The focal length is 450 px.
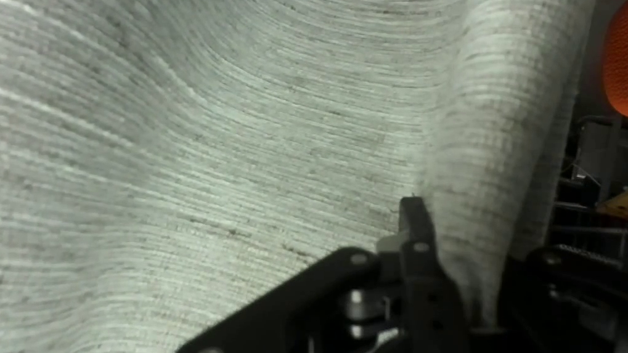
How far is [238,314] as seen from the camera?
100 millimetres

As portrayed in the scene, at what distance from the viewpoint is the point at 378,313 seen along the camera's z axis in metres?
0.124

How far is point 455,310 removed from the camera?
0.303ft

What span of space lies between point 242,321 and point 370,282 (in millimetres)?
37

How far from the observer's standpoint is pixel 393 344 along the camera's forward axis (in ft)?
0.303

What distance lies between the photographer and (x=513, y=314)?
0.091m

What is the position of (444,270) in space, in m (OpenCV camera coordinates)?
(0.034, 0.024, 0.116)

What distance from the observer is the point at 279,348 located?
3.61 inches

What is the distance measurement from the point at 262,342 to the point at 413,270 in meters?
0.041

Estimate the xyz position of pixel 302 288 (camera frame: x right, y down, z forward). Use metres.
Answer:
(-0.003, 0.027, 0.108)

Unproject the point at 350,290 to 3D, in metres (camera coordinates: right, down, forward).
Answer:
(0.009, 0.028, 0.113)

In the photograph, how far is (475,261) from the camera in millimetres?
118

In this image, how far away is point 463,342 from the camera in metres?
0.082

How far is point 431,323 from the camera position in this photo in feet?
0.290
